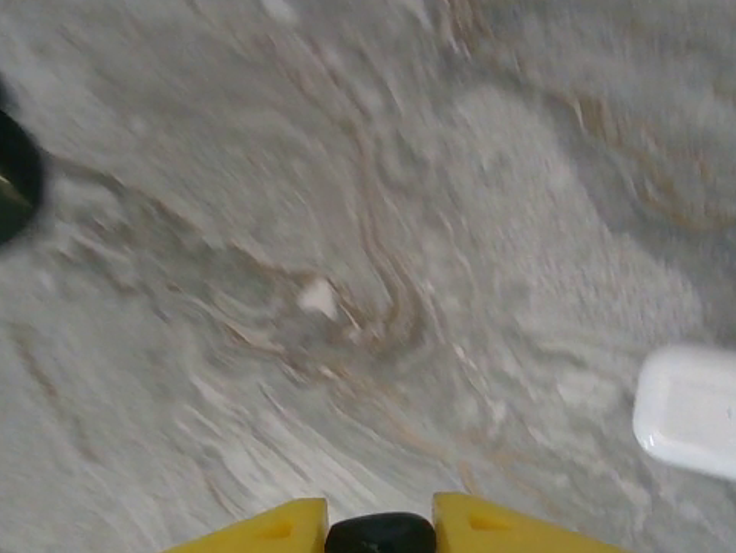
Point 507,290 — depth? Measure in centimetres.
About 26.3 centimetres.
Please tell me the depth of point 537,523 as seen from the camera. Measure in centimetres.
I'd say 7.8 centimetres.
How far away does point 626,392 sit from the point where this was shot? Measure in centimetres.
Its depth is about 23.4 centimetres.
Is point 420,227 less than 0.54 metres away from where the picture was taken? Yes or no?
yes
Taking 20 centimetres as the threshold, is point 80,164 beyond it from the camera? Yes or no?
yes
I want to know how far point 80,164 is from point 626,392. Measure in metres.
Just about 0.356 metres.
